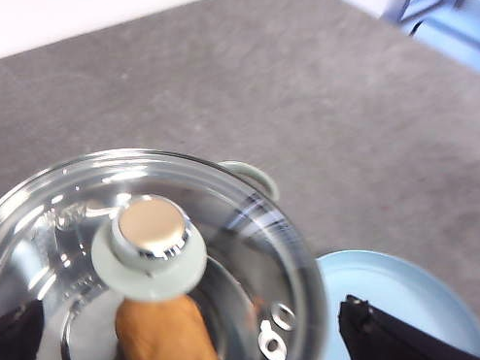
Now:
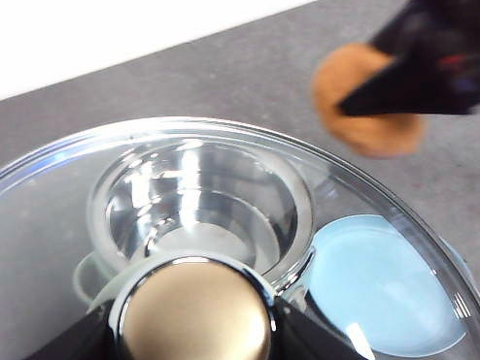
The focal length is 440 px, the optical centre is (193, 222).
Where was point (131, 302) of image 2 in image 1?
moved
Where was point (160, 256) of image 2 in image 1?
moved
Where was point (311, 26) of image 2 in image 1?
[232, 19]
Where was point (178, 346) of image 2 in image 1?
moved
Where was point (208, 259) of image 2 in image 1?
moved
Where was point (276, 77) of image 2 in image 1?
[203, 78]
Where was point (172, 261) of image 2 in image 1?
moved
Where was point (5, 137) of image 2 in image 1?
out of view
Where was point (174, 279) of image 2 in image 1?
moved
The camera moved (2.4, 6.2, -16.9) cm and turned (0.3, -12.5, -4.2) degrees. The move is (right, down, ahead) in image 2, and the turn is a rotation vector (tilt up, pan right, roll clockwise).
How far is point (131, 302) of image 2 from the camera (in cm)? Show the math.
Same point in image 1: it moved, so can't triangulate
Depth by eye ≈ 10.9 cm
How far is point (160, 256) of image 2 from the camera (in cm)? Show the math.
Same point in image 1: it moved, so can't triangulate
Depth by eye ≈ 11.6 cm
